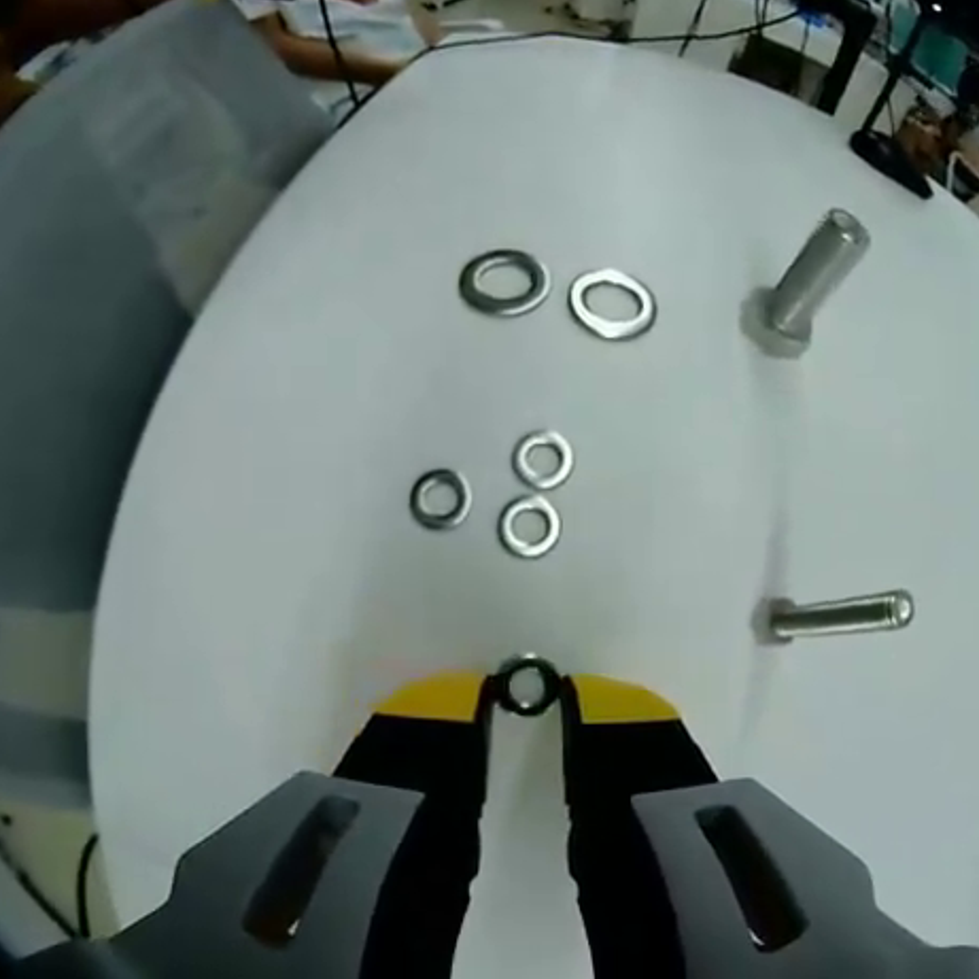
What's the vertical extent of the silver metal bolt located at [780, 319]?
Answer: 6.5 centimeters
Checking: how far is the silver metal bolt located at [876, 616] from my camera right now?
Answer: 7.5 centimeters
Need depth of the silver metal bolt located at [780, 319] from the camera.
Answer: 14.6 centimeters
